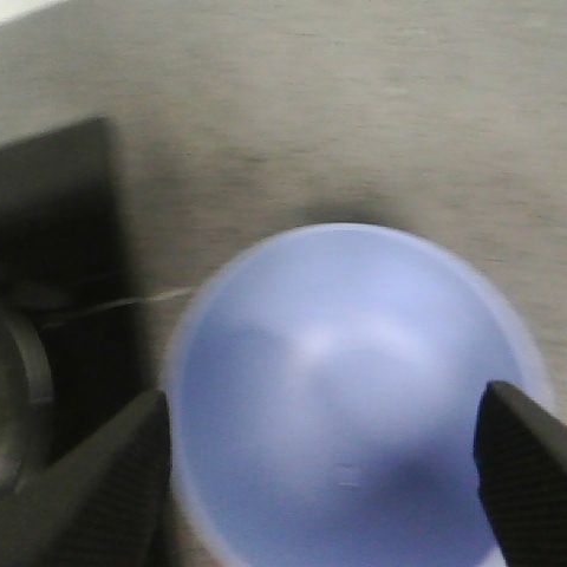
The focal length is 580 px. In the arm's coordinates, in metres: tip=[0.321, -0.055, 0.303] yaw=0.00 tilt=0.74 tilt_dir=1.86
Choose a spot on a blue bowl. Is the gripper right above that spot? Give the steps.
Blue bowl: pixel (338, 354)
Where the gripper would land: (422, 456)
Offset right in the image ≈ -0.038 m
Offset up in the image ≈ 0.051 m
Image right, in the arm's axes = (cos(yaw), sin(yaw)) = (cos(0.00), sin(0.00)) = (1.000, 0.000)
Image up, in the arm's axes = (-sin(yaw), cos(yaw)) = (0.000, 1.000)
Move = offset right * image right + offset up * image up = -0.038 * (1.000, 0.000) + 0.051 * (0.000, 1.000) = (-0.038, 0.051) m
Target = tip + move = (0.321, -0.055) + (-0.038, 0.051) = (0.283, -0.004) m
Length of the move = sqrt((-0.038)^2 + 0.051^2) = 0.064 m
Lined up (within 0.02 m)? 0.064 >= 0.02, so no
